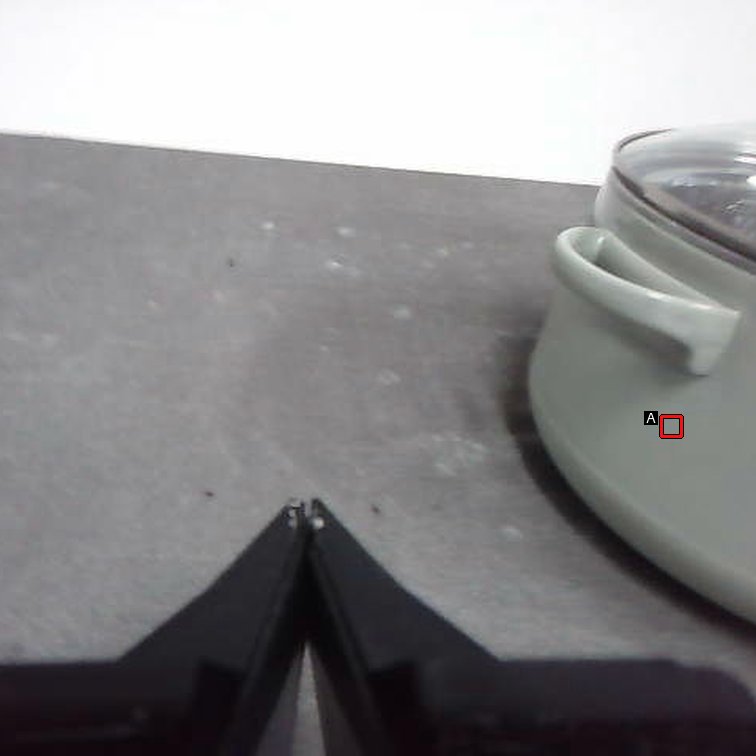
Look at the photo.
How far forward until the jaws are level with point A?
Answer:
119 millimeters along the approach axis.
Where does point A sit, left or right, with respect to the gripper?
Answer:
Right, that's it.
